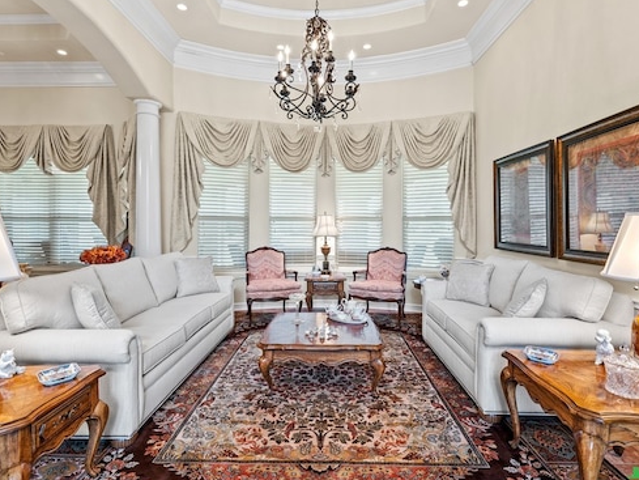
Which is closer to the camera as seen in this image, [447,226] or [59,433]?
[59,433]

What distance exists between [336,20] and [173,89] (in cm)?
251

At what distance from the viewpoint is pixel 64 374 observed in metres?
1.86

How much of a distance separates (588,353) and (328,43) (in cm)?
333

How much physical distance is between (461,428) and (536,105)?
3.09m

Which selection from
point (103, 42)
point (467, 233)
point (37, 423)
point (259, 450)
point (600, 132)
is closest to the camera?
point (37, 423)

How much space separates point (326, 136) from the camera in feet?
18.5

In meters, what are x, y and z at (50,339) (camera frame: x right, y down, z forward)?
(-1.64, 0.60, 2.25)

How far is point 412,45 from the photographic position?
4999 millimetres

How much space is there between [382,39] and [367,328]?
3.89 metres

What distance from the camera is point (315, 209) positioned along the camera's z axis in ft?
19.2

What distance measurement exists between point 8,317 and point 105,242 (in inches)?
140

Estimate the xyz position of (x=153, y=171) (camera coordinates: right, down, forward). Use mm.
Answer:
(-2263, -936, 4925)

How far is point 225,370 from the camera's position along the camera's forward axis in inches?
136

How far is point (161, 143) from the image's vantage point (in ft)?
17.2

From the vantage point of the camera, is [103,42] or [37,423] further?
[103,42]

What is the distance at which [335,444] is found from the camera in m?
2.34

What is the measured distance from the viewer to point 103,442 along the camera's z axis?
7.72 feet

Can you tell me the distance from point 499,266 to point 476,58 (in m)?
2.98

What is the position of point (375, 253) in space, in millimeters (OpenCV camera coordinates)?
(865, 190, 5546)

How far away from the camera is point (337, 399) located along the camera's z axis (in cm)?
289

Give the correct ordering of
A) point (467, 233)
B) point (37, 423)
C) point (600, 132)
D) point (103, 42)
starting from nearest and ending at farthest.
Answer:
1. point (37, 423)
2. point (600, 132)
3. point (103, 42)
4. point (467, 233)

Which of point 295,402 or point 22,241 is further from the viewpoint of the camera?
point 22,241
